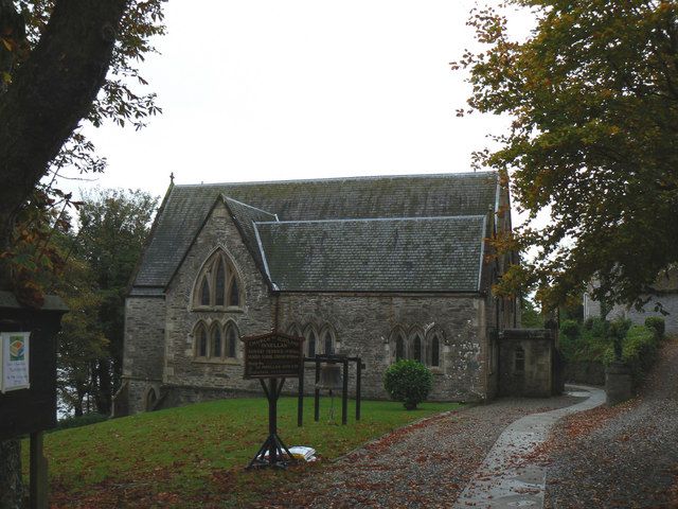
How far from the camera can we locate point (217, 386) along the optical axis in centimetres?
3061

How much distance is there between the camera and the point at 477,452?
14102 millimetres

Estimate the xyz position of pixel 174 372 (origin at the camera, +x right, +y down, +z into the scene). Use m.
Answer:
(-7.73, 5.54, 31.36)

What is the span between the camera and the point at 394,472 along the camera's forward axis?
38.9 ft

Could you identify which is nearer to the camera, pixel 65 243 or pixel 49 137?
pixel 49 137

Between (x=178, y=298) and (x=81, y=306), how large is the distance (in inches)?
362

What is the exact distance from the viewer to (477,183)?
3438 cm

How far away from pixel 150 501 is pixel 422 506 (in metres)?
3.93

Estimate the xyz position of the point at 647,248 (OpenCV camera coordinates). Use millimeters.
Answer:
(5681, -107, 12297)

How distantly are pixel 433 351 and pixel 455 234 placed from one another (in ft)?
17.1

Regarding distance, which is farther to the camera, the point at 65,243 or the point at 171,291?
the point at 65,243

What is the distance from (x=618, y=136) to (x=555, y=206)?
2377 mm

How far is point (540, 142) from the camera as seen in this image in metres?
12.0

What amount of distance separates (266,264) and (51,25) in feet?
82.7

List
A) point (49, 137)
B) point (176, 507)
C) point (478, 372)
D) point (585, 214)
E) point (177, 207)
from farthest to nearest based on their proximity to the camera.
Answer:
point (177, 207), point (478, 372), point (585, 214), point (176, 507), point (49, 137)

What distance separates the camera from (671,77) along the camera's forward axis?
12680mm

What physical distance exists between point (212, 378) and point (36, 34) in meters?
20.7

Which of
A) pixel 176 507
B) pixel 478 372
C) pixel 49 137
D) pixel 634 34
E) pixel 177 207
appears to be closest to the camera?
pixel 49 137

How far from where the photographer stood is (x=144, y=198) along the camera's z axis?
50062 millimetres

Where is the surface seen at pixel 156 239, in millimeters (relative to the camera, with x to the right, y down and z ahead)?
(-10099, -849, 36938)

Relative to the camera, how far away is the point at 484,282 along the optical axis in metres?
27.8

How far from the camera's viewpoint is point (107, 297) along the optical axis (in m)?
43.4

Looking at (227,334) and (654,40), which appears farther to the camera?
(227,334)
